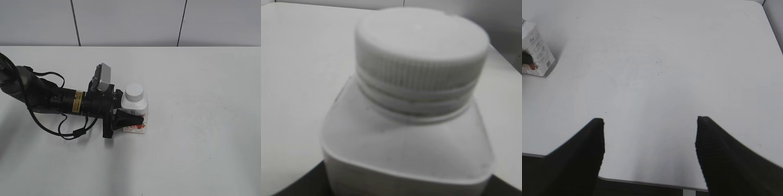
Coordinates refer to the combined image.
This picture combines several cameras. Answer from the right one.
Question: how far left or right do the fingers have to go to be in line with the bottle near <536, 51>
Answer: It's 8.7 in to the left.

Question: Looking down the gripper's axis, how far ahead of the tips is the bottle near <536, 51>?
Answer: It's 11.9 in.

